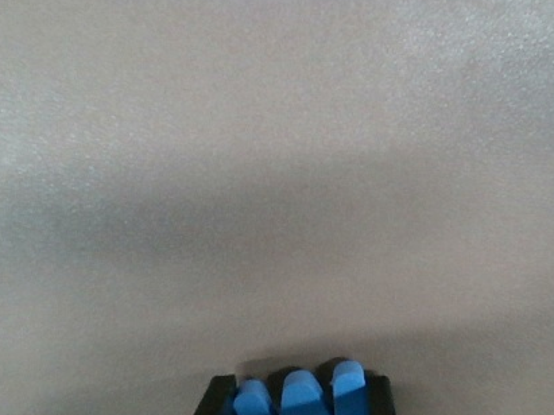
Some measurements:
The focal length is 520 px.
How far off is point [109, 178] from point [477, 38]?
Options: 7.8 cm | 11.3 cm
Answer:
11.3 cm
What depth would a depth sensor at the camera report for point [477, 38]?
Options: 13.8 cm | 8.2 cm
Answer:
13.8 cm
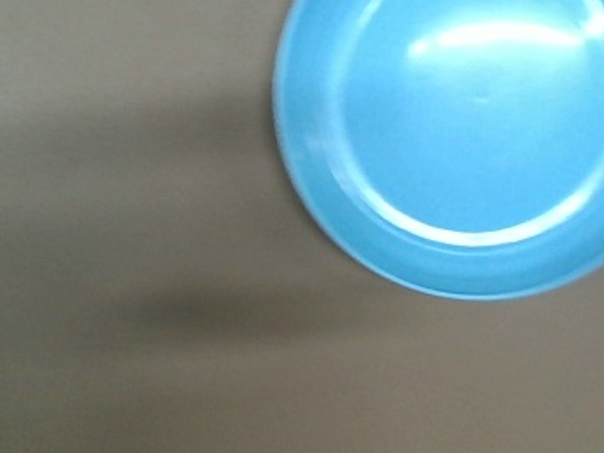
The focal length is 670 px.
How far off is point [284, 153] from point [153, 296]?
Options: 22.2 cm | 11.8 cm
Answer:
11.8 cm
What depth would a depth sensor at the camera report for point [547, 196]?
Options: 51.4 cm | 33.7 cm
Answer:
33.7 cm
